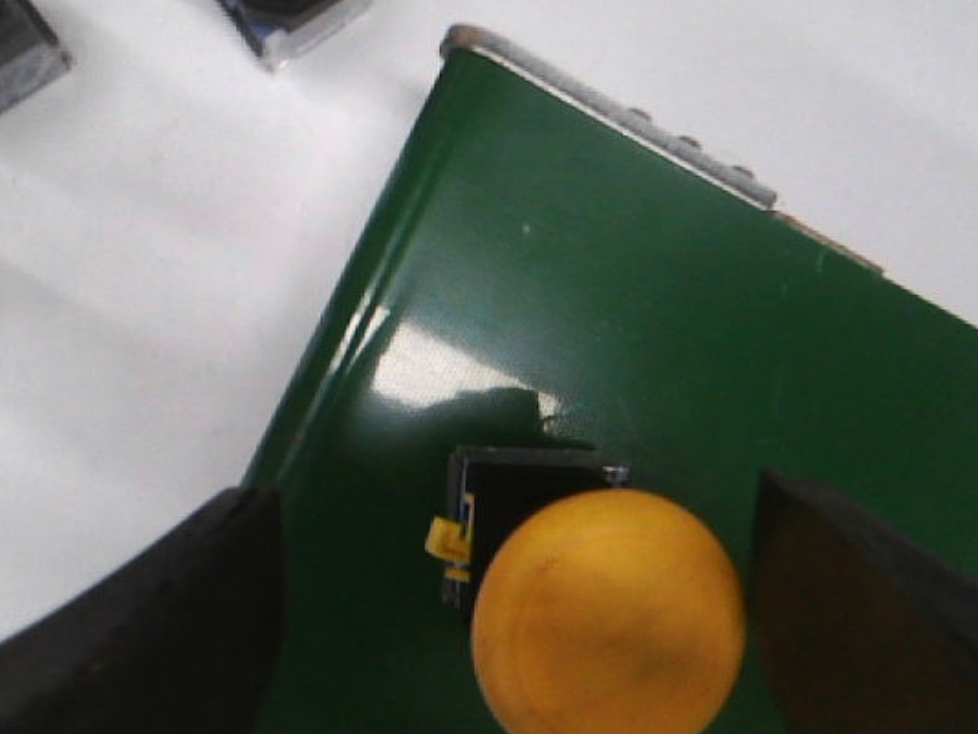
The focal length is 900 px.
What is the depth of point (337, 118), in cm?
25.4
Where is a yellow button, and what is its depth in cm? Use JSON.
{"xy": [610, 625], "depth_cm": 11.8}
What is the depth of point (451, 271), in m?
0.190
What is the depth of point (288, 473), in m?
0.186
